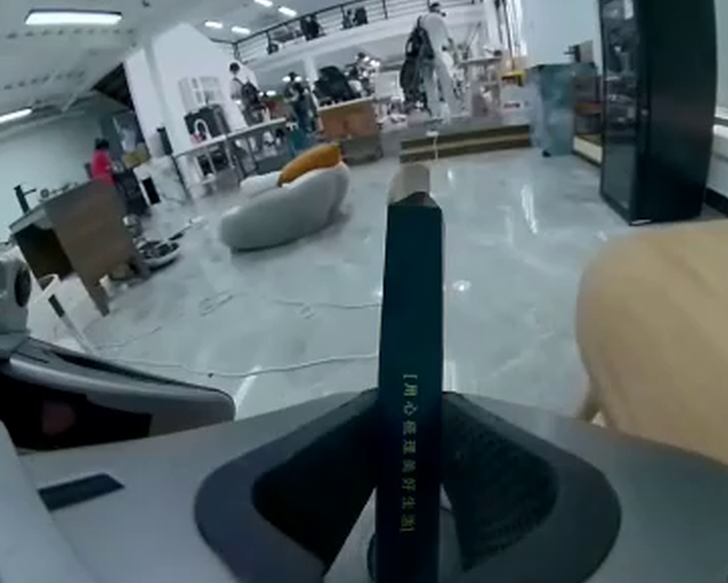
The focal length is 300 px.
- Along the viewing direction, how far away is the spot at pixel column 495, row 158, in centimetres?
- Close to 236 centimetres.
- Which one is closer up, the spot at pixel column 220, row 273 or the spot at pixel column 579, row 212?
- I'd say the spot at pixel column 579, row 212.
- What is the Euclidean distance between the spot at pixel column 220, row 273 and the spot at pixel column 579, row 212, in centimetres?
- 189 centimetres or so.
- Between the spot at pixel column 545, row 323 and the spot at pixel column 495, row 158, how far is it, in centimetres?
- Looks like 214 centimetres.
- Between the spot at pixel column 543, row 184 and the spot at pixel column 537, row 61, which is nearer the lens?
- Should be the spot at pixel column 543, row 184.
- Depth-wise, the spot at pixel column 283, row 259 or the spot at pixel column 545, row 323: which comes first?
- That's the spot at pixel column 545, row 323.
